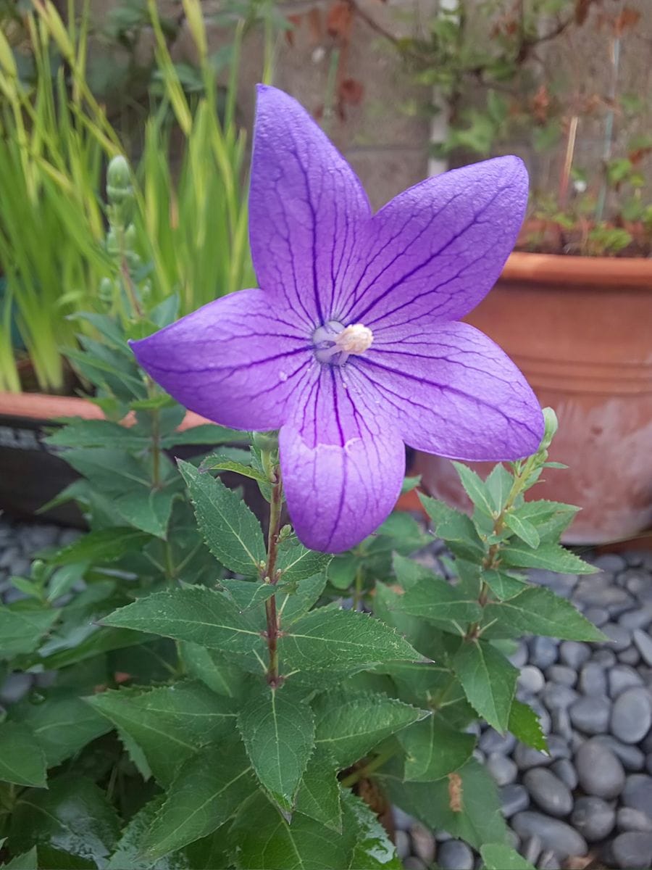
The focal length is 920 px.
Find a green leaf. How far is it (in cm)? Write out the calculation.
Location: (190, 619)
Opposite edges: (103, 618), (258, 631)
Span in the image = √((258 − 103)² + (631 − 618)²) = 156 px
Actual span ≈ 2.8 cm
Distance = focal length × actual span / span in the image = 920 × 2.8 / 156 = 16.5 cm
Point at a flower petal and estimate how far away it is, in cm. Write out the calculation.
Location: (300, 209)
Opposite edges: (282, 92), (316, 325)
Span in the image = √((316 − 282)² + (325 − 92)²) = 235 px
Actual span ≈ 3.5 cm
Distance = focal length × actual span / span in the image = 920 × 3.5 / 235 = 13.7 cm
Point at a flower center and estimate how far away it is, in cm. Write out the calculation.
Location: (340, 341)
Opposite edges: (314, 347), (373, 335)
Span in the image = √((373 − 314)² + (347 − 335)²) = 60 px
Actual span ≈ 1.0 cm
Distance = focal length × actual span / span in the image = 920 × 1.0 / 60 = 15.3 cm
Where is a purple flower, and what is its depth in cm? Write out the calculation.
Location: (356, 329)
Opposite edges: (300, 106), (345, 548)
Span in the image = √((345 − 300)² + (548 − 106)²) = 444 px
Actual span ≈ 7.0 cm
Distance = focal length × actual span / span in the image = 920 × 7.0 / 444 = 14.5 cm
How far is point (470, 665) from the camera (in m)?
0.196
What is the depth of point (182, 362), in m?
0.126
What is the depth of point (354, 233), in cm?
14.6
